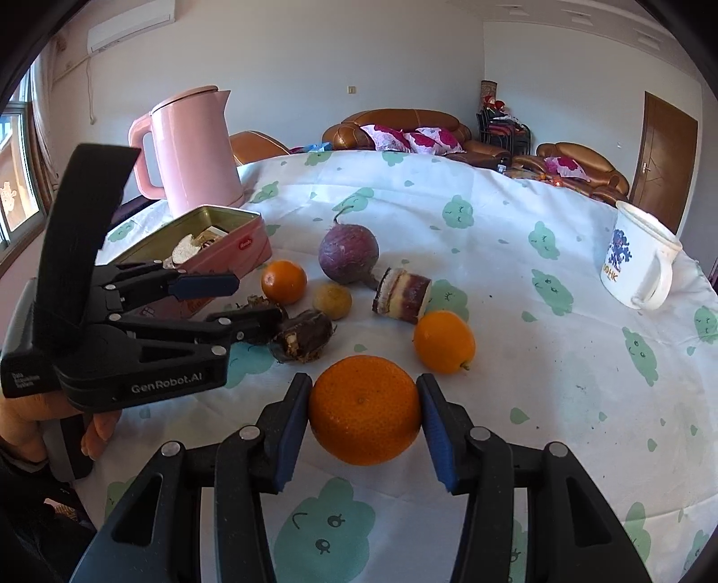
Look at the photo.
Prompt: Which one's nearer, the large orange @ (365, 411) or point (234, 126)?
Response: large orange @ (365, 411)

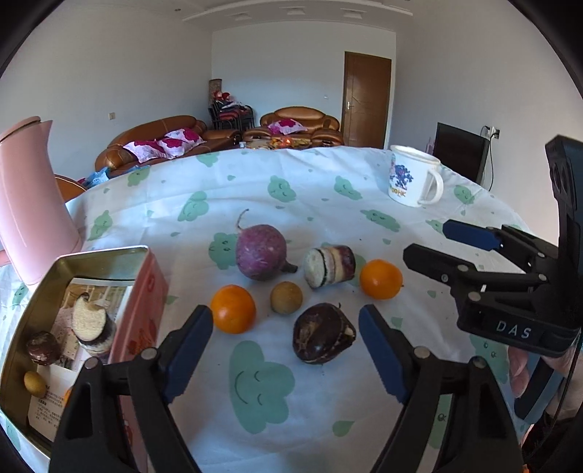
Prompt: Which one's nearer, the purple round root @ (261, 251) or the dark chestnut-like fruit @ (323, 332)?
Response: dark chestnut-like fruit

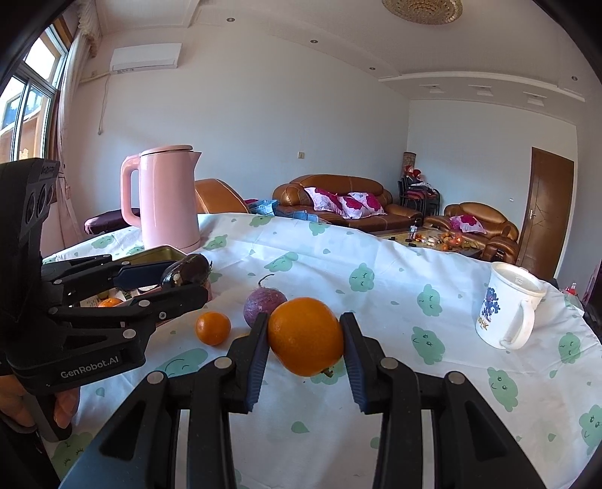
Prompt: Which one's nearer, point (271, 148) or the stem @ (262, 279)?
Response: stem @ (262, 279)

